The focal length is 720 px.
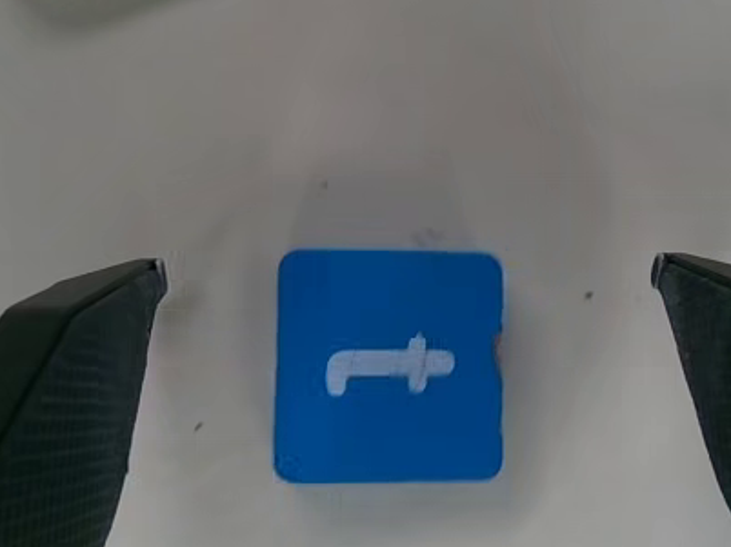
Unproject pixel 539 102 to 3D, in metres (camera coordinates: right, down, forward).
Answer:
(0.029, -0.028, 0.117)

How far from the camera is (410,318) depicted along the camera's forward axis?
0.321ft

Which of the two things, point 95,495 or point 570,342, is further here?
point 570,342

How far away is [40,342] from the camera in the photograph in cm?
7.0

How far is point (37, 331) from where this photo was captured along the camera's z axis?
72 mm

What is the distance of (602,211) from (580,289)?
0.013 m

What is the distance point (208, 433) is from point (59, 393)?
3.9cm

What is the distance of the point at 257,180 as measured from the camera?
0.113m

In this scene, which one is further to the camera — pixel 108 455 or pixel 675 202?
pixel 675 202

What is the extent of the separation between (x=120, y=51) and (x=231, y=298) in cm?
4.2

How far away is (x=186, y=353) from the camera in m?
0.109

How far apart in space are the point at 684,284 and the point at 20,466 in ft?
0.261

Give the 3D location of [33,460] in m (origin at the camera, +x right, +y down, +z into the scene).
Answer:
(-0.030, 0.017, 0.067)

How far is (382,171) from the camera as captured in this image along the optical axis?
11.5cm

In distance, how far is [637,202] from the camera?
0.117m

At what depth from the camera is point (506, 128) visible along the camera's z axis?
0.116m

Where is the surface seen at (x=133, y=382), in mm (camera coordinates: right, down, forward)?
(-29, 13, 91)

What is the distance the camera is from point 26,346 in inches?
2.76
